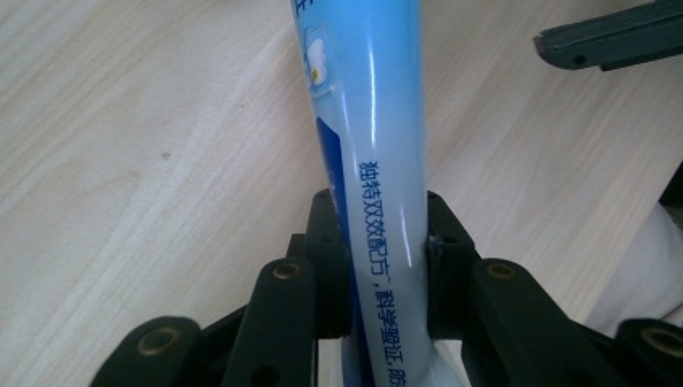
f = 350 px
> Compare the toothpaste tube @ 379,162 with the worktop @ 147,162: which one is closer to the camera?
toothpaste tube
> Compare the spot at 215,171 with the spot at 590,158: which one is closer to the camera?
spot at 215,171
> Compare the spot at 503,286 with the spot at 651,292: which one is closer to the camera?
spot at 503,286
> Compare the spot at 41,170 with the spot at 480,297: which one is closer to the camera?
spot at 480,297
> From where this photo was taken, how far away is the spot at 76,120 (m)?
0.144
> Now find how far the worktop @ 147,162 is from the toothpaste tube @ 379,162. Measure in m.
0.119
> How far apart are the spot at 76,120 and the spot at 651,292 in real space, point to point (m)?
0.392
